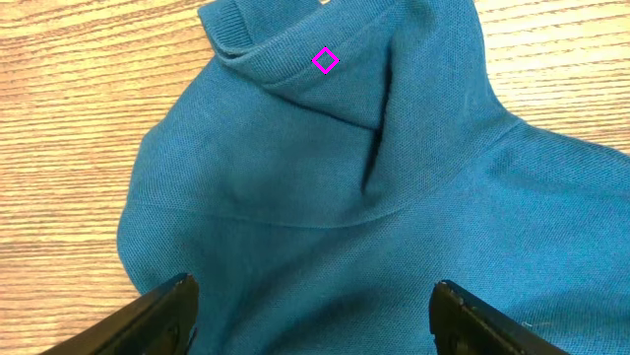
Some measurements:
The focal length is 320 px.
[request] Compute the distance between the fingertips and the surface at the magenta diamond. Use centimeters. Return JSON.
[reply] {"answer_cm": 10.3}
